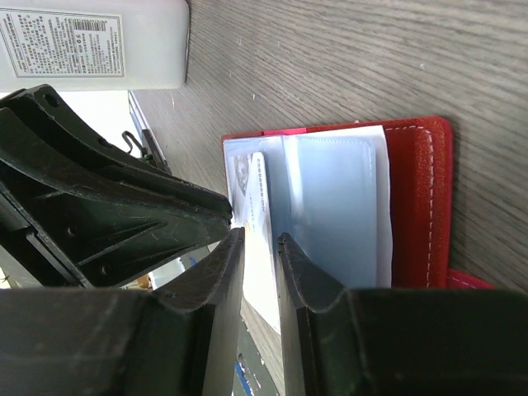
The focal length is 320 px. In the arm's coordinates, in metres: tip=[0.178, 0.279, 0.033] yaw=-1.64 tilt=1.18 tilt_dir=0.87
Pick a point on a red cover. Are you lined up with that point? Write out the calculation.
Red cover: at (418, 142)
Where the gripper would land if lowered straight down: (266, 235)
Offset right in the image ≈ 0.064 m
Offset up in the image ≈ 0.051 m
Image right, in the arm's axes = (cos(yaw), sin(yaw)) = (cos(-1.64), sin(-1.64)) = (-0.069, -0.998)
Image up, in the arm's axes = (-sin(yaw), cos(yaw)) = (0.998, -0.069)
Move = offset right × image right + offset up × image up = 0.064 × (-0.069, -0.998) + 0.051 × (0.998, -0.069) = (0.046, -0.067) m
New position = tip + move = (0.178, 0.279) + (0.046, -0.067) = (0.224, 0.212) m
Length of the move = √(0.046² + (-0.067)²) = 0.081 m
Lined up (within 0.02 m)? 0.081 ≥ 0.02, so no
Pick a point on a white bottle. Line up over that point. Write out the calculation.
White bottle: at (74, 44)
Where the gripper would land if lowered straight down: (266, 235)
Offset right in the image ≈ -0.157 m
Offset up in the image ≈ 0.097 m
Image right, in the arm's axes = (cos(yaw), sin(yaw)) = (cos(-1.64), sin(-1.64)) = (-0.069, -0.998)
Image up, in the arm's axes = (-sin(yaw), cos(yaw)) = (0.998, -0.069)
Move = offset right × image right + offset up × image up = -0.157 × (-0.069, -0.998) + 0.097 × (0.998, -0.069) = (0.108, 0.150) m
New position = tip + move = (0.178, 0.279) + (0.108, 0.150) = (0.286, 0.429) m
Length of the move = √(0.108² + 0.150²) = 0.185 m
Lined up before the move (within 0.02 m)? 0.185 ≥ 0.02, so no
